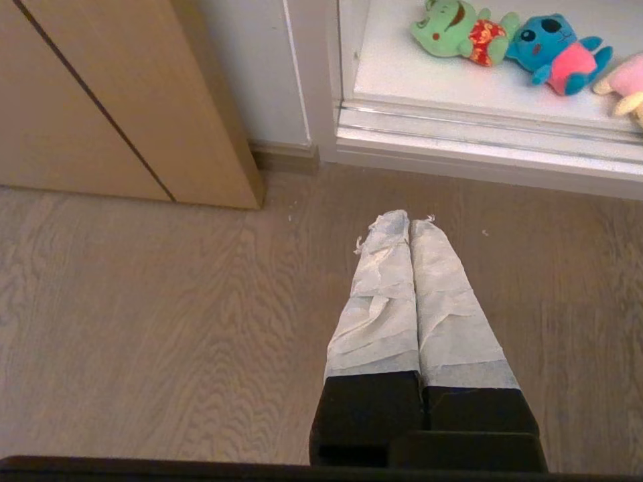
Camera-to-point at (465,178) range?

Roughly 33.6 in.

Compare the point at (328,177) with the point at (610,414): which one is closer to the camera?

the point at (610,414)

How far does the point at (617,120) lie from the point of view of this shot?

The camera is 30.6 in from the point at (617,120).

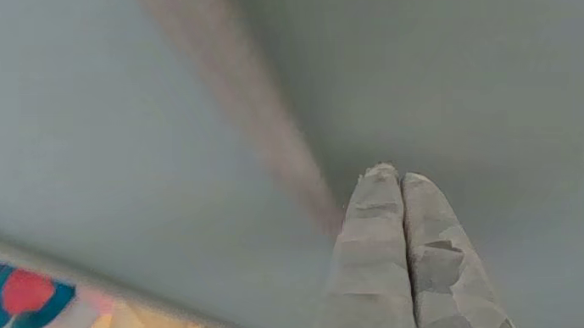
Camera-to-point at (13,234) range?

Roughly 10.1 in.

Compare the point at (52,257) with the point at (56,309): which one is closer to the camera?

the point at (52,257)

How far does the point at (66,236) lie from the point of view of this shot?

The camera is 10.5 in from the point at (66,236).

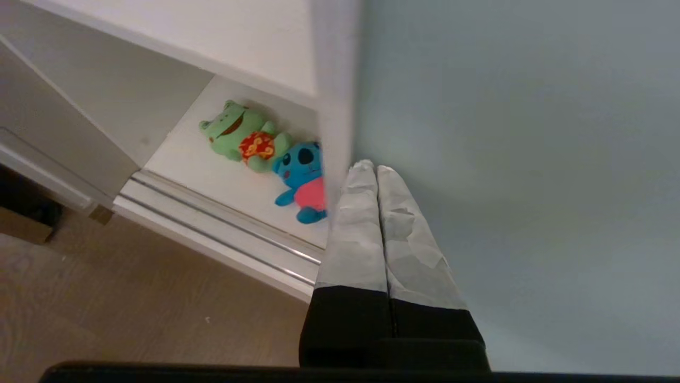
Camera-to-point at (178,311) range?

Roughly 28.7 in.

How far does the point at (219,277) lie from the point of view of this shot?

The camera is 30.0 in from the point at (219,277).

